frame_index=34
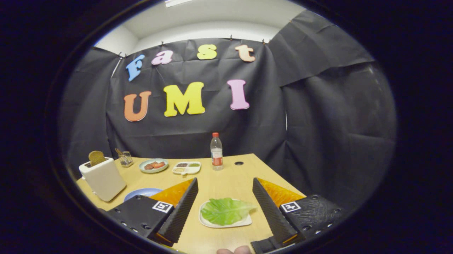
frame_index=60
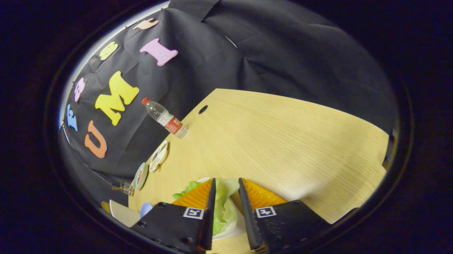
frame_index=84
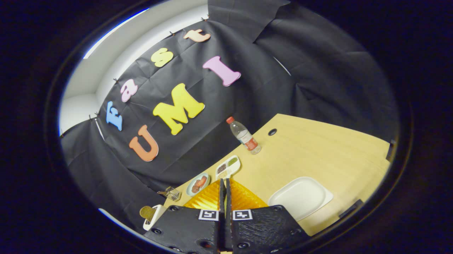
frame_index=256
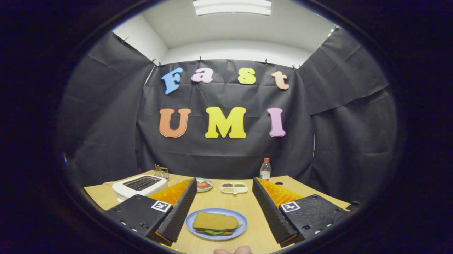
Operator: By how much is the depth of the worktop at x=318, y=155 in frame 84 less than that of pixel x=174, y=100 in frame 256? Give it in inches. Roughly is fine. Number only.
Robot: 29
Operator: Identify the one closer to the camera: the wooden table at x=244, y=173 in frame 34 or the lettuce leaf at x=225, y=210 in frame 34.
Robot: lettuce leaf
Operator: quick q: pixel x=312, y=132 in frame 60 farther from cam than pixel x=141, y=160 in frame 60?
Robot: no
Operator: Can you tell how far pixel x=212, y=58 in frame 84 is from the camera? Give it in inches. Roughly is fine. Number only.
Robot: 29
